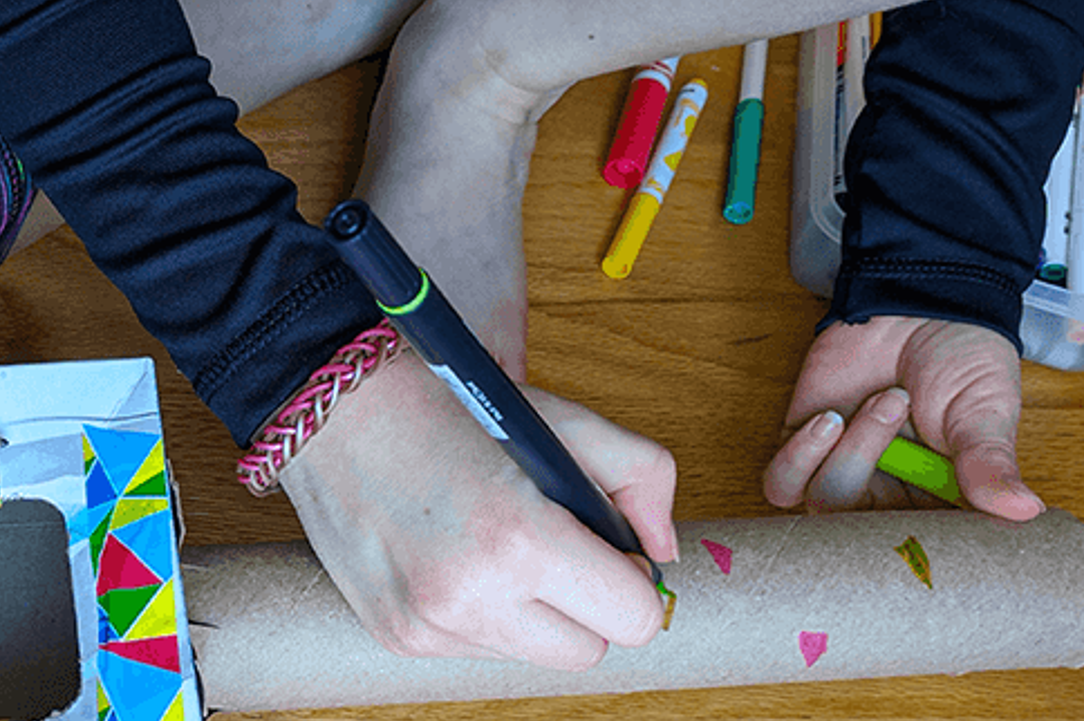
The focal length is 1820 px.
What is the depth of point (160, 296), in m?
0.485
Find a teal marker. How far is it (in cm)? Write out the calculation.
Position in the image: (746, 135)
Edges: (737, 225), (758, 41)
Span in pixels = √((758 − 737)² + (225 − 41)²) = 185 px
Actual span ≈ 6.7 cm
Depth = focal length × actual span / span in pixels = 1820 × 6.7 / 185 = 65.9 cm
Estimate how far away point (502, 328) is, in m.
0.609
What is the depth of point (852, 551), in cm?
55.0
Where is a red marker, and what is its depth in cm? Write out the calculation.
Position in the image: (639, 124)
Edges: (619, 186), (664, 59)
Span in pixels = √((664 − 619)² + (186 − 59)²) = 135 px
Actual span ≈ 4.8 cm
Depth = focal length × actual span / span in pixels = 1820 × 4.8 / 135 = 64.7 cm
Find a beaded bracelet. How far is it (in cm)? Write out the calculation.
Position in the image: (314, 406)
Edges: (243, 482), (390, 325)
Span in pixels = √((390 − 243)² + (482 − 325)²) = 215 px
Actual span ≈ 5.7 cm
Depth = focal length × actual span / span in pixels = 1820 × 5.7 / 215 = 48.3 cm
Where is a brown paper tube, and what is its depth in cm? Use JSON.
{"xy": [715, 619], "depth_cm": 53.7}
